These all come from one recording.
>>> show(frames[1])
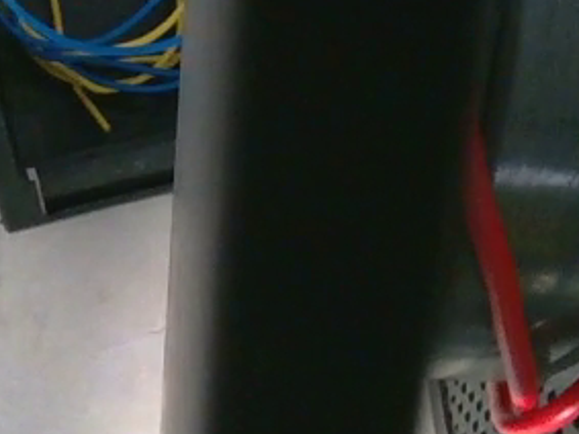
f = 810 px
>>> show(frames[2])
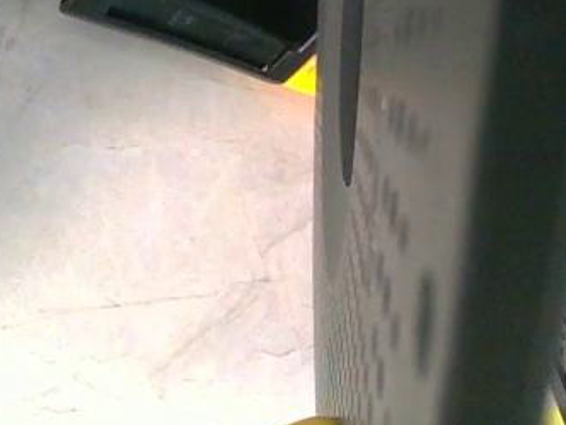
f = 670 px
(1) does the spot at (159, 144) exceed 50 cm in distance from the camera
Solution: no
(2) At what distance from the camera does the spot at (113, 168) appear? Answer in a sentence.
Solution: The depth is 34.3 cm.
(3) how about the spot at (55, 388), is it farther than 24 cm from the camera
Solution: yes
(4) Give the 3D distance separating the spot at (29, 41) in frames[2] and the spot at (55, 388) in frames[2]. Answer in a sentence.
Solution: That's roughly 16.5 cm.
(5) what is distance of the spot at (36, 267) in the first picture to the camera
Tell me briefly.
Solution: Depth: 30.9 cm.
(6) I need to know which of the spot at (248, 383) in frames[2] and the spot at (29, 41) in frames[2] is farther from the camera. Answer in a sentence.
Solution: That's the spot at (248, 383) in frames[2].
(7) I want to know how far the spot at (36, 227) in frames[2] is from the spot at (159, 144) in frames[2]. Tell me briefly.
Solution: Best guess: 7.3 cm.
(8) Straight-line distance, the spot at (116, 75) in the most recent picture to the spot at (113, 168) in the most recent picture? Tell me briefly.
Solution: About 4.5 cm.
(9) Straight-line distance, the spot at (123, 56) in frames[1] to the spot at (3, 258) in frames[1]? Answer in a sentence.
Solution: That's roughly 9.2 cm.
